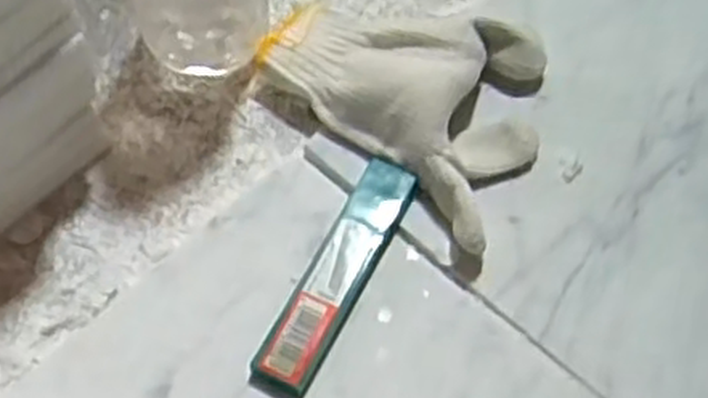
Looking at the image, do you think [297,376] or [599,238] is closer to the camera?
[297,376]

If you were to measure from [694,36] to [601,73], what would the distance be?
0.061 meters

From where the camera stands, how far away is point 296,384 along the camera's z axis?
14.56 inches

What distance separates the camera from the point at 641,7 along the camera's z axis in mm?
491

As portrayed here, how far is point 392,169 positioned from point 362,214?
1.15 inches

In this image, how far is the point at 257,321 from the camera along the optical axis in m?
0.391

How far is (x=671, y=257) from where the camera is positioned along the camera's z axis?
16.34 inches

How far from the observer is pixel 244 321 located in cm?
39.0

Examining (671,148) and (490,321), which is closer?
(490,321)

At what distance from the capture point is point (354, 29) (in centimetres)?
44.8

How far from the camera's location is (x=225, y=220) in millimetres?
417

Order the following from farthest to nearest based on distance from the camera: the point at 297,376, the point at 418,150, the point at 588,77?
the point at 588,77
the point at 418,150
the point at 297,376

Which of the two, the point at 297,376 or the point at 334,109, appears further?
the point at 334,109

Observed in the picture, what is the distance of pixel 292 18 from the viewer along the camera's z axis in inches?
17.95

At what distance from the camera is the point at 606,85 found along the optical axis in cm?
46.3

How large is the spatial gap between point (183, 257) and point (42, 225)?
0.233 ft

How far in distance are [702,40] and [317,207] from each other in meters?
0.231

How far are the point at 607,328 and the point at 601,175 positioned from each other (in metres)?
0.078

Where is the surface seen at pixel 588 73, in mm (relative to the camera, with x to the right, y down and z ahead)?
(122, -65, 467)

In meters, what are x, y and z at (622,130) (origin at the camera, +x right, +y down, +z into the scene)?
(0.134, -0.034, 0.449)

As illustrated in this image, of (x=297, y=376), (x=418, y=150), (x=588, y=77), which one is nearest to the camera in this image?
(x=297, y=376)

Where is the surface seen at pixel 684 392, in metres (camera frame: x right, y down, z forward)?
(0.140, 0.082, 0.382)

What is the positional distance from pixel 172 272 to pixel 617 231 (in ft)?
0.675
